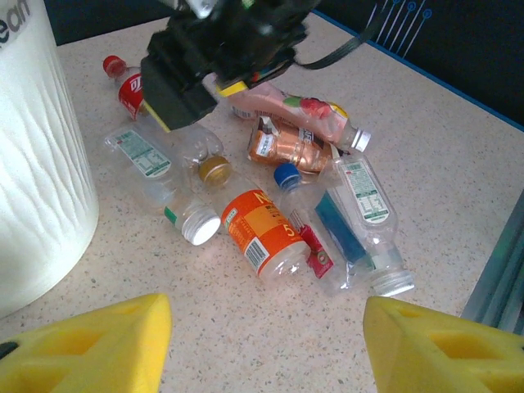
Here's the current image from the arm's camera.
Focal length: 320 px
Q1. After the wrist spins the camera 360 degrees about its viewing axis, where does the red-labelled bottle near <131, 90> appear, left or right?
A1. Left.

Q2. If this picture were rotated 90 degrees clockwise, which of the orange-labelled bottle near <266, 229> or the red-labelled bottle near <131, 90> would be further left?
A2. The orange-labelled bottle.

Q3. Would moving the red-labelled bottle near <131, 90> rightward in the camera view bring it horizontally closer to the orange-labelled bottle near <266, 229>?
A3. Yes.

